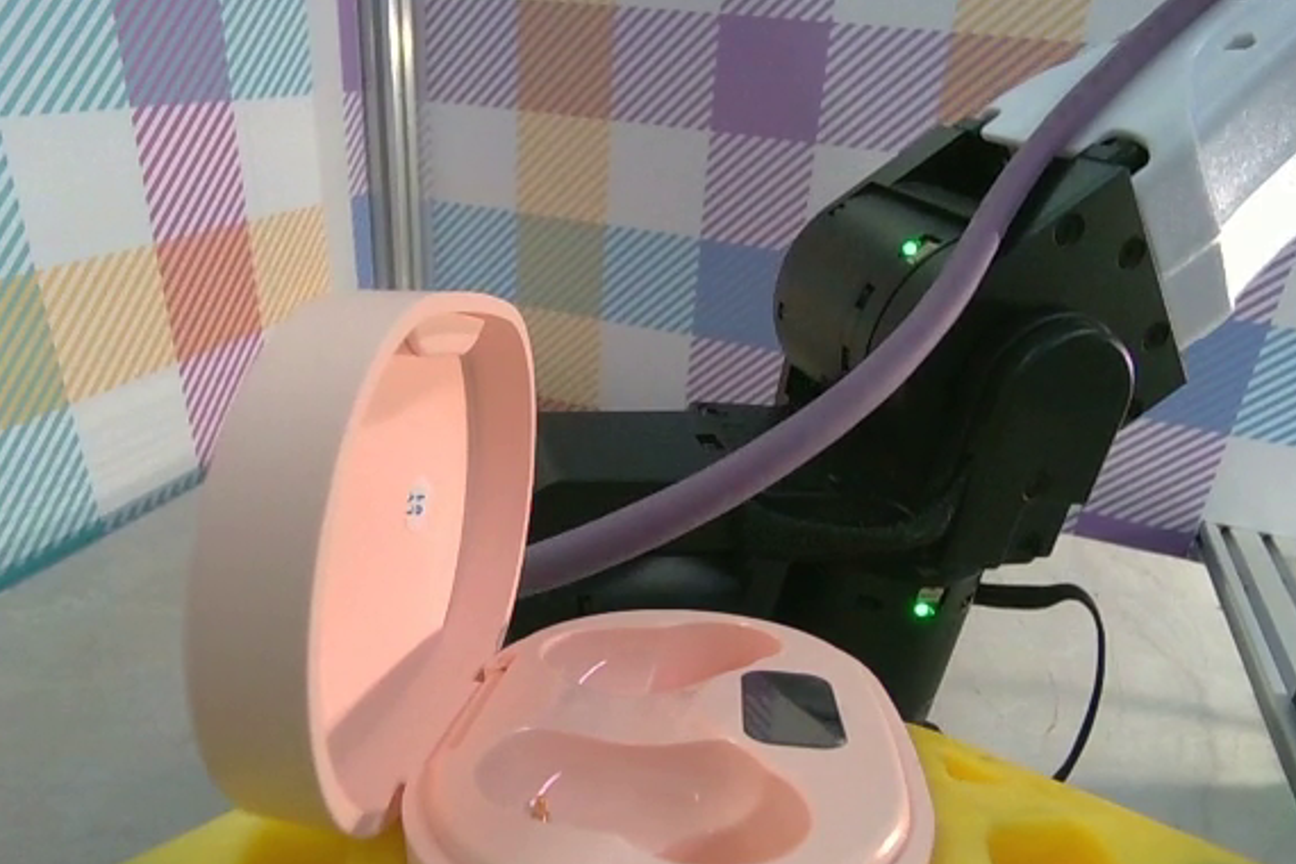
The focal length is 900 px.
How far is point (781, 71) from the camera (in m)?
0.695
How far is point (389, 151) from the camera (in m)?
0.802
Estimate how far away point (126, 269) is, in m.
0.595
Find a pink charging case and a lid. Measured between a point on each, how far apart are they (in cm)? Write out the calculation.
Pink charging case: pixel (658, 801), depth ≈ 7.0 cm
Lid: pixel (369, 483), depth ≈ 8.1 cm
Gap across the image ≈ 3.6 cm
Depth gap = 8.1 - 7.0 = 1.1 cm
Distance = √(gap across the image² + depth gap²) = √(3.6² + 1.1²) = 3.8 cm
